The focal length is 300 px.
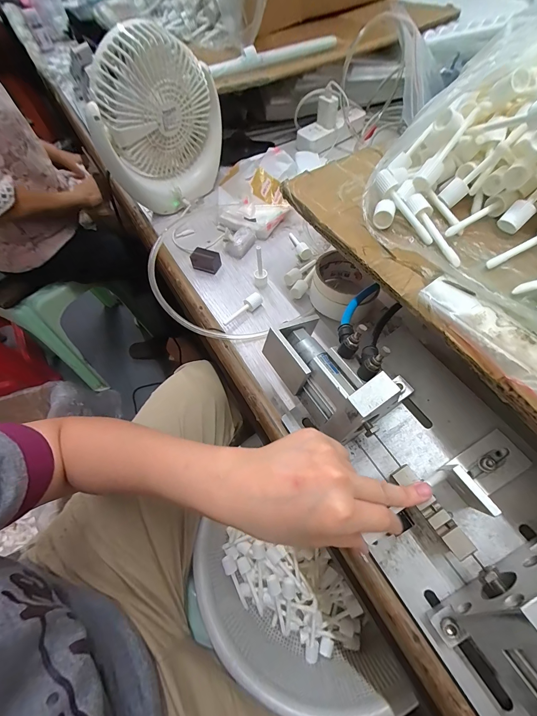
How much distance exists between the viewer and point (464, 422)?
0.871 ft

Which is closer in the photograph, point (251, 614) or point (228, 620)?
point (228, 620)

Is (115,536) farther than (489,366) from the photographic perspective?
Yes

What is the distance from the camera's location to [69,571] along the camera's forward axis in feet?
1.12

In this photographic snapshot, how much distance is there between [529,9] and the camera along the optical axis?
659 millimetres

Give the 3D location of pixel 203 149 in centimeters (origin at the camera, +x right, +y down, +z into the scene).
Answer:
(-10.7, -34.9, 51.7)

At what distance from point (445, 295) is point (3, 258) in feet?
3.14

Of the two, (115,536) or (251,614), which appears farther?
(251,614)

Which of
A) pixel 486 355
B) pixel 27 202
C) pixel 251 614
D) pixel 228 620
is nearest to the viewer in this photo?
pixel 486 355

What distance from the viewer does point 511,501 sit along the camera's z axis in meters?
0.23

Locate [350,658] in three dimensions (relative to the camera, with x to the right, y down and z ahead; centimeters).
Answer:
(11.7, 42.7, 41.4)

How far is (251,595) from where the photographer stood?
461 millimetres

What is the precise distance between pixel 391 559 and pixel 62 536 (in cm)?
36.7

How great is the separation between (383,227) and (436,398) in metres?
0.17

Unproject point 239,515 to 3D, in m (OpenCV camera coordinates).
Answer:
(-0.018, 0.103, 0.194)

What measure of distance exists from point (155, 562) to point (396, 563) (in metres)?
0.29

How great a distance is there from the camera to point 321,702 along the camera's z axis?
0.35 m

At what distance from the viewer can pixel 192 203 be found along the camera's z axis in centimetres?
54.5

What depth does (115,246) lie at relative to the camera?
2.741 feet

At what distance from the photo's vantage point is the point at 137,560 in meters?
0.36

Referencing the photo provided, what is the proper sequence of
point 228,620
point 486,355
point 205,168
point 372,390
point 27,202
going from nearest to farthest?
point 486,355 < point 372,390 < point 228,620 < point 205,168 < point 27,202

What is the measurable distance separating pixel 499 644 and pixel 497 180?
35.3 cm

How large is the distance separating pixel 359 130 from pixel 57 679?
0.90 meters
